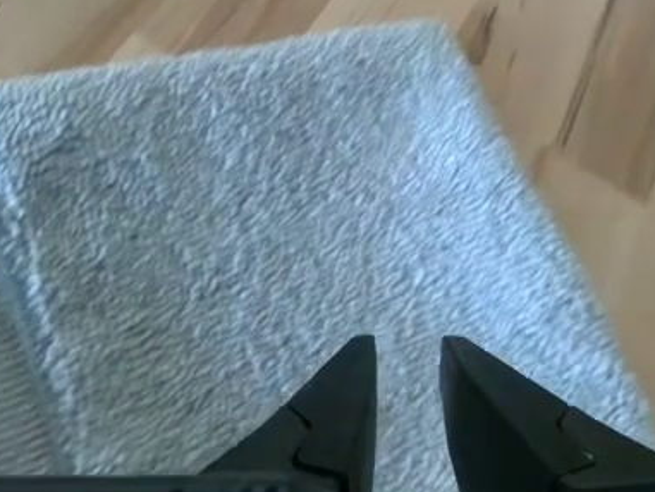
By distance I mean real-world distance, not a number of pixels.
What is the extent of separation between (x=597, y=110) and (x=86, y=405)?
193mm

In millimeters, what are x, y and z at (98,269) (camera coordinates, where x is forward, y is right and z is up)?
(143, -57, -6)

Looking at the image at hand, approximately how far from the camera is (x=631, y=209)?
0.621ft

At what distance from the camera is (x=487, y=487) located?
75 mm

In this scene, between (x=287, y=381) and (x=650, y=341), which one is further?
(x=650, y=341)

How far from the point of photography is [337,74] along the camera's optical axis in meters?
0.164

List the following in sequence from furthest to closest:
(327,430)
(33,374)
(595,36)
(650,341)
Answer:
1. (595,36)
2. (650,341)
3. (33,374)
4. (327,430)

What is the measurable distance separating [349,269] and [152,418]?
6.1 cm

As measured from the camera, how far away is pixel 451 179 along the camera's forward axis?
0.157 m

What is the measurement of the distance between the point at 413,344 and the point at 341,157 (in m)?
0.055

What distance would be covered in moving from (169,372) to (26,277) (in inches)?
1.66

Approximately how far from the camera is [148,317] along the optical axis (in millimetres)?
143

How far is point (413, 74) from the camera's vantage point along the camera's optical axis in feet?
0.549

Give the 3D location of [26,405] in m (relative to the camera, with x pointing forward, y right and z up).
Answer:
(0.139, -0.073, -0.039)

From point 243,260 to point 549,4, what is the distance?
163 mm

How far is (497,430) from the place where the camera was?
0.234 feet

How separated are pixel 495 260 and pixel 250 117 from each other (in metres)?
0.078

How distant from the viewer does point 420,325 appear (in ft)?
0.472

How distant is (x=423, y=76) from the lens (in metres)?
0.167

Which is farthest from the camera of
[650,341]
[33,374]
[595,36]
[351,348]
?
[595,36]

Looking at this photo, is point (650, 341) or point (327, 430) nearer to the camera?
point (327, 430)

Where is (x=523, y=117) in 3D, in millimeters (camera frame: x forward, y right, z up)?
(197, 71, 46)
